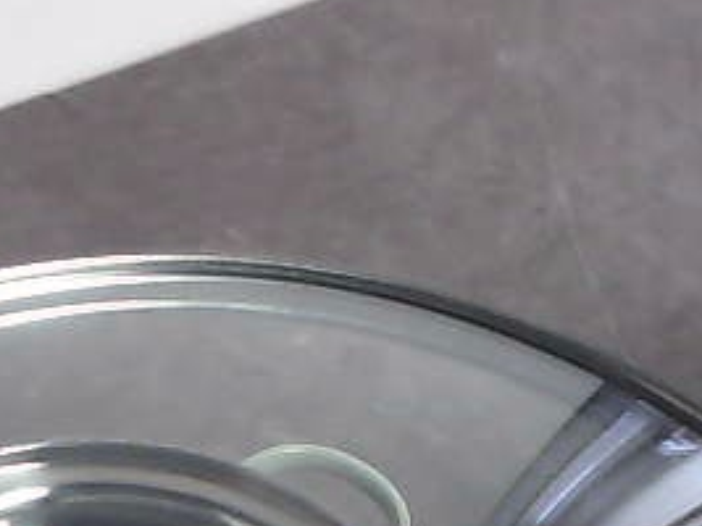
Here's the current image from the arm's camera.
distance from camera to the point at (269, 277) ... 20.5 centimetres
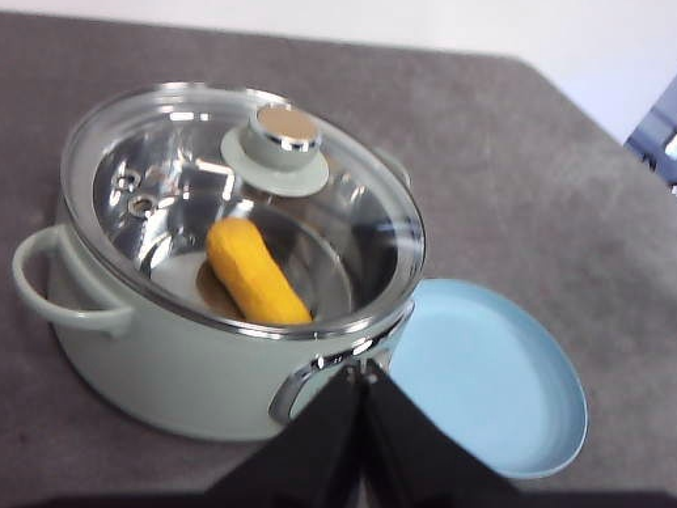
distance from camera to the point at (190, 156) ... 44.7 centimetres
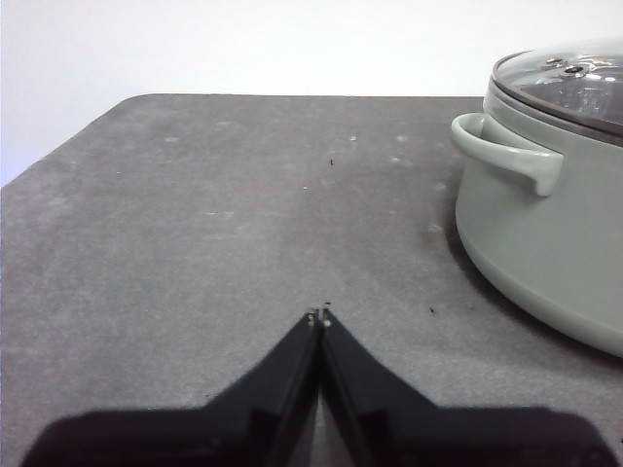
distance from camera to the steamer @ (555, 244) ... 24.5 centimetres
